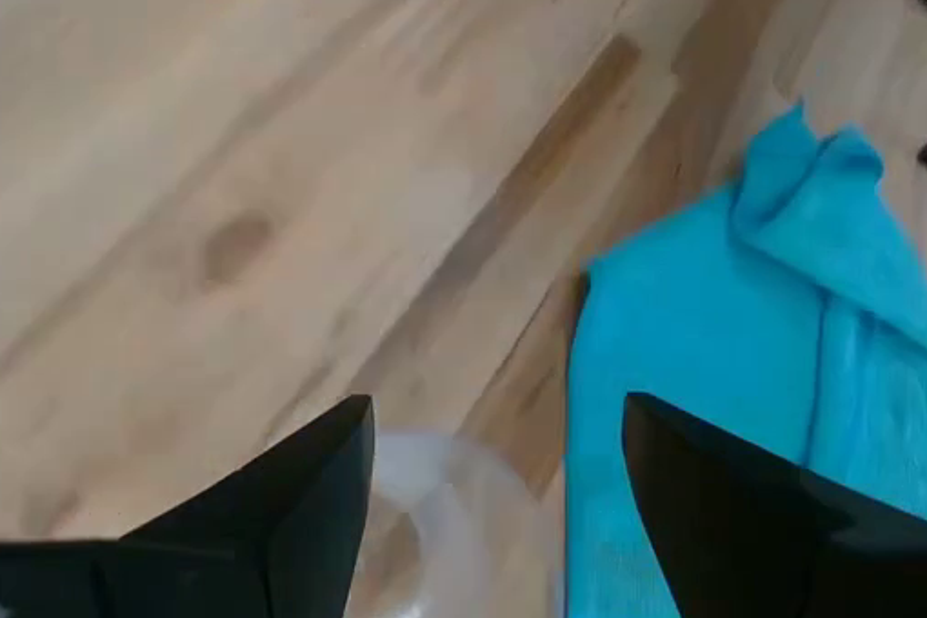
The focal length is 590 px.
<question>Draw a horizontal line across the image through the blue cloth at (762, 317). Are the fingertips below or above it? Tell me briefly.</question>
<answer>In the image, the fingertips are below the blue cloth at (762, 317).</answer>
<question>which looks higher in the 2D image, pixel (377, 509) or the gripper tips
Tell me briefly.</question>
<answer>In the 2D image, the gripper tips appear higher than pixel (377, 509).</answer>
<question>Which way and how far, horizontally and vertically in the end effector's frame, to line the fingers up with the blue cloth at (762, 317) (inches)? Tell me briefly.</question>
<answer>Shift 5.6in to the right and 1.8in down.</answer>
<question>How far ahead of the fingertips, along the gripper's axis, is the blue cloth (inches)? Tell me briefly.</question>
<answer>Looks like 6.9in.</answer>
